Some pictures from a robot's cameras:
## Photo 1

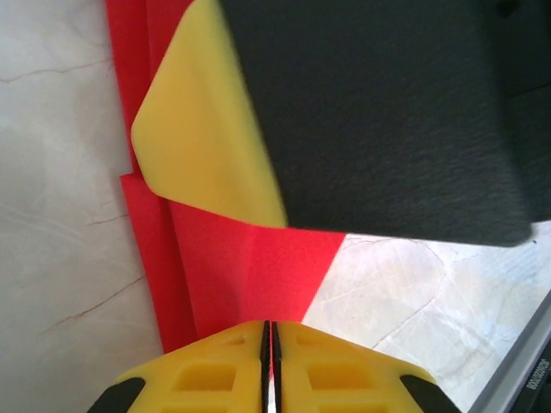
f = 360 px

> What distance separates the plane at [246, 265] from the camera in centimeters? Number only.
10.3
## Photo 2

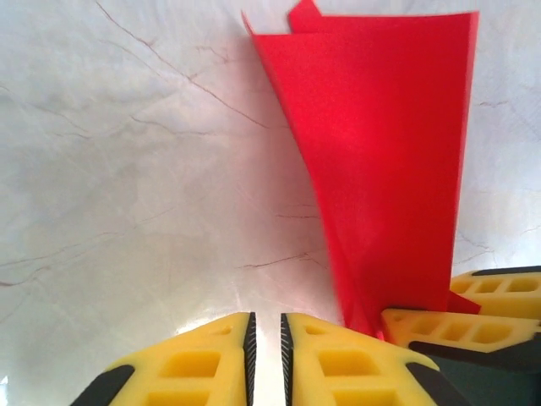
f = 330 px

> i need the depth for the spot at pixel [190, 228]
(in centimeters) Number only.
10.8
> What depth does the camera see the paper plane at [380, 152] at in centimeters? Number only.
12.8
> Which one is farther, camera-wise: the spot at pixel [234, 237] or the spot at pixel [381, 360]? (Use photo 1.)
spot at pixel [234, 237]
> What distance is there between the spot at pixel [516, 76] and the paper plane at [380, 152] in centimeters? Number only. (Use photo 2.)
13.0
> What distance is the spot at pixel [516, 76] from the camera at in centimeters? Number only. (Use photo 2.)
19.0
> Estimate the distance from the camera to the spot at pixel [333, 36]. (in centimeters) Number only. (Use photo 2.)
12.0
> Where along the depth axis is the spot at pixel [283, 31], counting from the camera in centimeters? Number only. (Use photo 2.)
11.8
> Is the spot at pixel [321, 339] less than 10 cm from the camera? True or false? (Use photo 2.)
true
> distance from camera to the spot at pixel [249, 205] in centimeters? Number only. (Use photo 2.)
11.7
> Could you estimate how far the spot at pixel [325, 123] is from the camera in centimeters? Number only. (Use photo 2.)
12.4
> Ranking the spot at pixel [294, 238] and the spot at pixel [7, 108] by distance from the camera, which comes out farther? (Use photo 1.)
spot at pixel [294, 238]
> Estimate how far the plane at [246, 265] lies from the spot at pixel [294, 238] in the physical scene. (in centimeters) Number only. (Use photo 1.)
2.0
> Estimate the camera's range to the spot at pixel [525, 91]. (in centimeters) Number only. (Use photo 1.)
4.7
